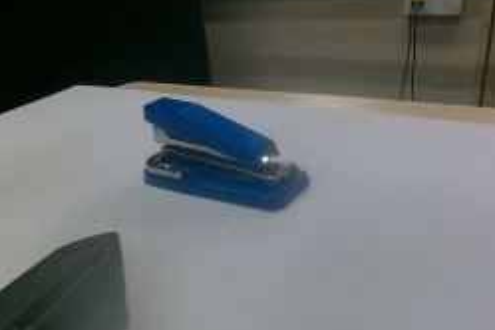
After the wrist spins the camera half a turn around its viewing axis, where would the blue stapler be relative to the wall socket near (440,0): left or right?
right
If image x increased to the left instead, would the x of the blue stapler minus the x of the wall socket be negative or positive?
positive
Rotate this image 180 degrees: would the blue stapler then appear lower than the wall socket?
no
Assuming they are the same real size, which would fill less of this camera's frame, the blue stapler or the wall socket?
the wall socket
